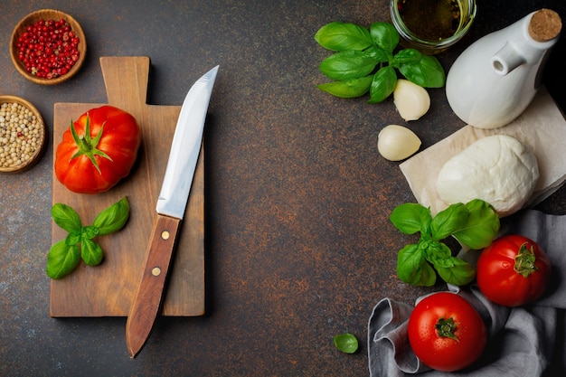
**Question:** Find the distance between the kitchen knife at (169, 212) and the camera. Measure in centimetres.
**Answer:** I'd say 67.3 cm.

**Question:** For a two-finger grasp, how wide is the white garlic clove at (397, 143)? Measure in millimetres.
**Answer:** I'd put it at 27 mm.

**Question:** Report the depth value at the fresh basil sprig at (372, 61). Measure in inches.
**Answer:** The depth is 27.1 in.

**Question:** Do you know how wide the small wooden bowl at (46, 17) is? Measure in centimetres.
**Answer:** I'd say 6.0 cm.

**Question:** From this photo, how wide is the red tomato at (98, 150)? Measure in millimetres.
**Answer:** Looks like 70 mm.

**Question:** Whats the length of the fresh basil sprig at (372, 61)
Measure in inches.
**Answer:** 4.2 in or so.

